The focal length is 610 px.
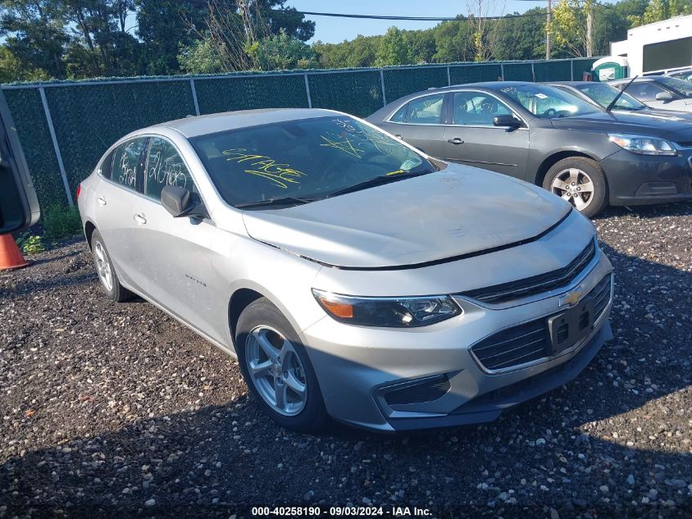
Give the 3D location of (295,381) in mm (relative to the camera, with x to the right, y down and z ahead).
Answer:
(-262, 635, 3189)

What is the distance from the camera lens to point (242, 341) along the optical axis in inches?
135

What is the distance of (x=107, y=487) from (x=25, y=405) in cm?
140

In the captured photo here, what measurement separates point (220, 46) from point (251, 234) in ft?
57.4

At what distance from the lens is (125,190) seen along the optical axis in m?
4.85

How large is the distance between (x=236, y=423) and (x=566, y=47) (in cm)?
5362

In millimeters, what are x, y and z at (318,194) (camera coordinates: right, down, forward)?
(-169, -398, 3767)

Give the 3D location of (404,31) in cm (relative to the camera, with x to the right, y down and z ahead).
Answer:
(702, -2731, 7350)

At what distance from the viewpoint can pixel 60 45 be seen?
40.5 metres

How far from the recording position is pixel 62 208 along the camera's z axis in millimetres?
9263

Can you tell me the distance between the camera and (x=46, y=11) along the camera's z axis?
39.8 metres

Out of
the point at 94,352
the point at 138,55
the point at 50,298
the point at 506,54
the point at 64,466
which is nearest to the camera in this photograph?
the point at 64,466

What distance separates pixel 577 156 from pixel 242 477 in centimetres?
518

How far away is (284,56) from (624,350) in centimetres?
2234

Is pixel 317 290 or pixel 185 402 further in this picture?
pixel 185 402

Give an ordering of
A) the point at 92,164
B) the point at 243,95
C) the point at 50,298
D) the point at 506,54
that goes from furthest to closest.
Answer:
the point at 506,54, the point at 243,95, the point at 92,164, the point at 50,298

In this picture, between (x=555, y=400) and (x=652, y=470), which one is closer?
(x=652, y=470)

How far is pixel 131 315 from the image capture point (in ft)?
17.7

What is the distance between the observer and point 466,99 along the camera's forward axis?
7720mm

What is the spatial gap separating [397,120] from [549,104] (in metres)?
2.03

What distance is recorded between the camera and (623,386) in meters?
3.36

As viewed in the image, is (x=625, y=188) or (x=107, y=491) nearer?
(x=107, y=491)

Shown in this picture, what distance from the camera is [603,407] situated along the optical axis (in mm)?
3208
